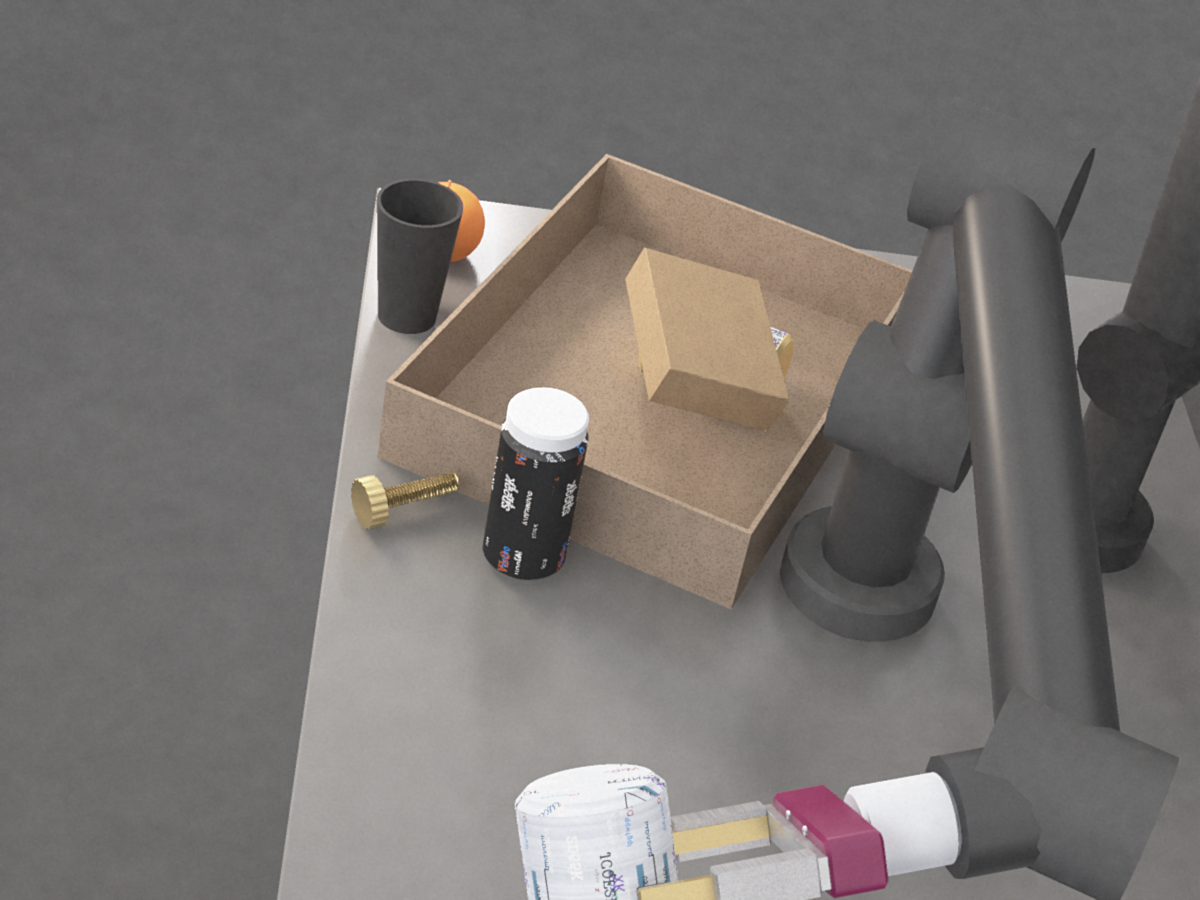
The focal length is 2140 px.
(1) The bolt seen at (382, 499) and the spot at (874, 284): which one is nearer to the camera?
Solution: the bolt seen at (382, 499)
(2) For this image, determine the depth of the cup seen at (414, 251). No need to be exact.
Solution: about 1.7 metres
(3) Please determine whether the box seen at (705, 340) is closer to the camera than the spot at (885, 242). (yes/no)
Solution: yes
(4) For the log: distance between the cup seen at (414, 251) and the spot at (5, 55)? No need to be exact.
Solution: about 1.8 metres
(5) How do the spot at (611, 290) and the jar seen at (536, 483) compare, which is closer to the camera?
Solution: the jar seen at (536, 483)
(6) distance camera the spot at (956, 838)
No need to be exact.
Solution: about 1.2 metres
